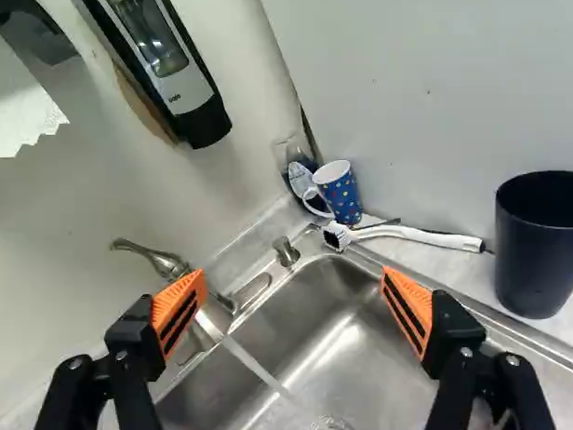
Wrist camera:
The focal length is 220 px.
farther one between the point at (172, 153) and the point at (414, 145)	the point at (172, 153)
the point at (419, 244) → the point at (326, 204) length	8.2 inches
the point at (326, 204) or the point at (210, 104) in front	the point at (210, 104)
the point at (419, 244) compared to the point at (233, 265), nearer	the point at (419, 244)
distance camera to the point at (361, 356)	19.6 inches
